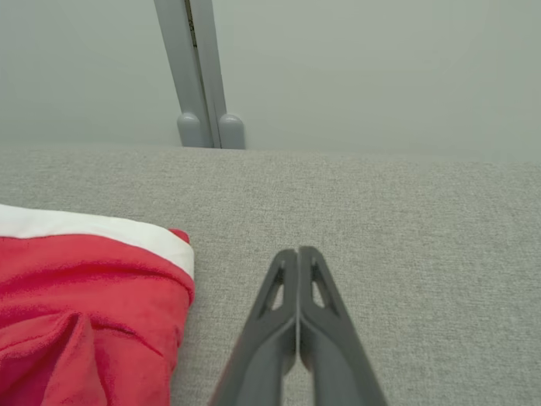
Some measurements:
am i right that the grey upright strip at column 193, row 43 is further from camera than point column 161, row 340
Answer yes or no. Yes.
